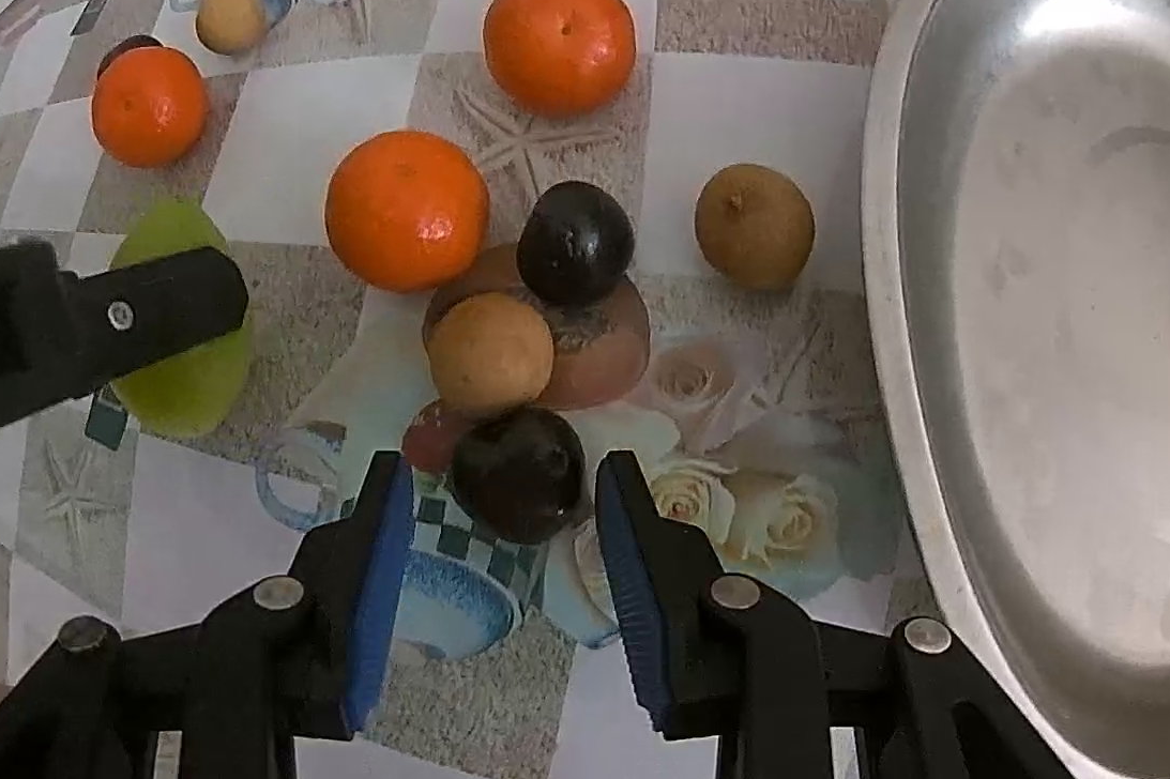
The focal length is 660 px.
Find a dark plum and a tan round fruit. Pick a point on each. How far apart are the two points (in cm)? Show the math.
Dark plum: pixel (519, 475), depth ≈ 12.3 cm
Tan round fruit: pixel (488, 350), depth ≈ 13.0 cm
Gap in the image plane ≈ 2.4 cm
Depth gap = 13.0 - 12.3 = 0.7 cm
Total distance = sqrt(gap in the image plane^2 + depth gap^2) = sqrt(2.4^2 + 0.7^2) = 2.5 cm
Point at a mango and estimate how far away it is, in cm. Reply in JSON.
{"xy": [179, 393], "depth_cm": 13.2}
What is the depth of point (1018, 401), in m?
0.111
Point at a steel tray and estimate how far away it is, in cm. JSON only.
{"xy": [908, 316], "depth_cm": 9.8}
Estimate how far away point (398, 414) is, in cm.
15.2
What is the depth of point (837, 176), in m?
0.138
